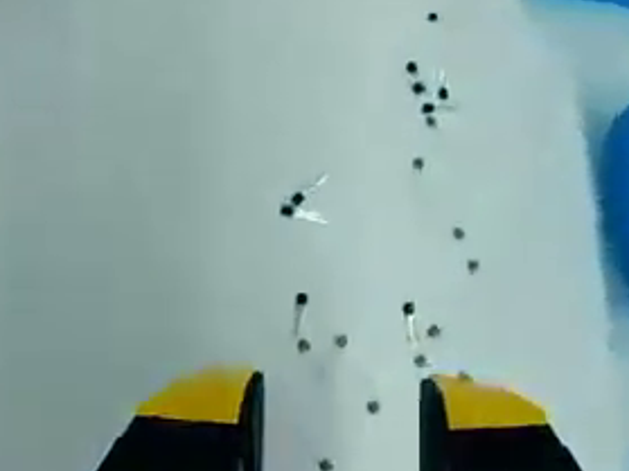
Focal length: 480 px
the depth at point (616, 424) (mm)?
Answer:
184
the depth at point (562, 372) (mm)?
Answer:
190
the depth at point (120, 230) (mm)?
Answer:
194
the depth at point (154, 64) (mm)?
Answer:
213
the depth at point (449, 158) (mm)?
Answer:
209
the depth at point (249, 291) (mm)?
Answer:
192
